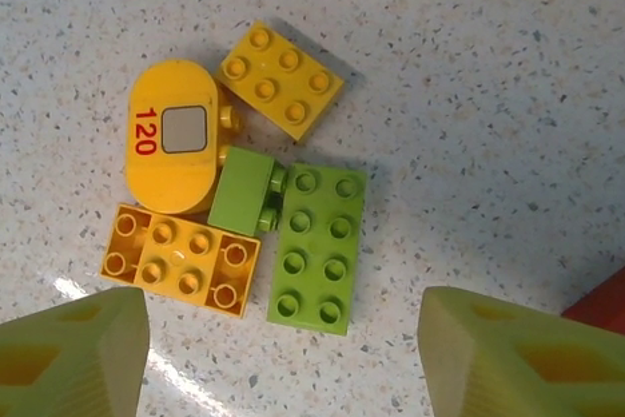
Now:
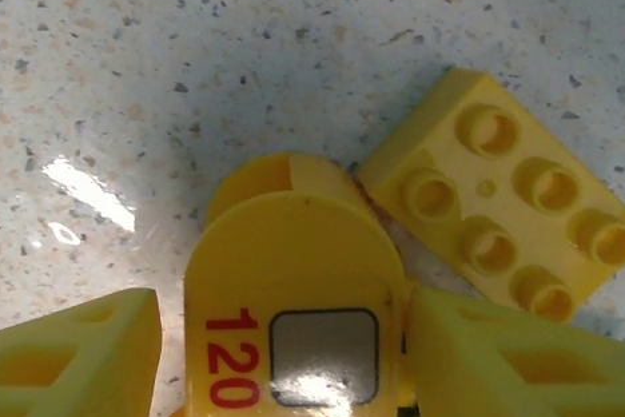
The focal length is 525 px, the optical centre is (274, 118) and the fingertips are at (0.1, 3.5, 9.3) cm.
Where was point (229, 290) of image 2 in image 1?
[145, 100]
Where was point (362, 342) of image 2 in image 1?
[199, 121]
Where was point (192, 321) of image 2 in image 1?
[131, 114]
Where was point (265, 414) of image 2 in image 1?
[158, 157]
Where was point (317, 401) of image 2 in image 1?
[180, 150]
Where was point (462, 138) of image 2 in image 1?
[252, 43]
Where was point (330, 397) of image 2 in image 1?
[185, 148]
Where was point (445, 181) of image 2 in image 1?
[241, 57]
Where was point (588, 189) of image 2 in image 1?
[307, 60]
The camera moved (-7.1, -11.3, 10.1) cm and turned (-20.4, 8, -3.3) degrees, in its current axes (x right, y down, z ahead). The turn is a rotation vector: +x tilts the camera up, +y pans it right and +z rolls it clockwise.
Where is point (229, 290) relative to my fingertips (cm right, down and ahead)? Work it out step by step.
Same point in image 1: (145, 100)
Lens distortion: small
Corrected for the turn = (145, 100) rotated by (20.4, -8, 3.3) degrees = (56, -115)
Parallax in y = -115 − 290 = -405 px
Pixels from centre = -115 − 118 = -233 px
Depth = (focal length × move down − pixels from centre × move ahead) ÷ parallax = (525 × (-11.3) − (-233) × 10.1) ÷ (-405) = (-5932.5 − (-2353.3)) ÷ (-405) = -3579.2 ÷ (-405) = 8.8 cm
Right of the camera = (x − centre x) × depth ÷ focal length = (229 − 274) × 8.8 ÷ 525 = -0.8 cm
Down from the camera = (y − centre y) × depth ÷ focal length = (290 − 118) × 8.8 ÷ 525 = 2.9 cm
Offset = (right, down, depth) − fingertips = (-0.8, 2.9, 8.8) − (0.1, 3.5, 9.3) = (-0.9, -0.6, -0.5) cm
Between the fingers? yes
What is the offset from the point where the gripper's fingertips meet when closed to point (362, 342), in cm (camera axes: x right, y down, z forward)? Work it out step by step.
Same point in image 1: (199, 121)
Lens distortion: small
Corrected for the turn = (199, 121) rotated by (20.4, -8, 3.3) degrees = (119, -84)
Parallax in y = -84 − 342 = -426 px
Pixels from centre = -84 − 118 = -202 px
Depth = (focal length × move down − pixels from centre × move ahead) ÷ parallax = (525 × (-11.3) − (-202) × 10.1) ÷ (-426) = (-5932.5 − (-2040.2)) ÷ (-426) = -3892.3 ÷ (-426) = 9.1 cm
Right of the camera = (x − centre x) × depth ÷ focal length = (362 − 274) × 9.1 ÷ 525 = 1.5 cm
Down from the camera = (y − centre y) × depth ÷ focal length = (342 − 118) × 9.1 ÷ 525 = 3.9 cm
Offset = (right, down, depth) − fingertips = (1.5, 3.9, 9.1) − (0.1, 3.5, 9.3) = (1.4, 0.4, -0.2) cm
Between the fingers? yes
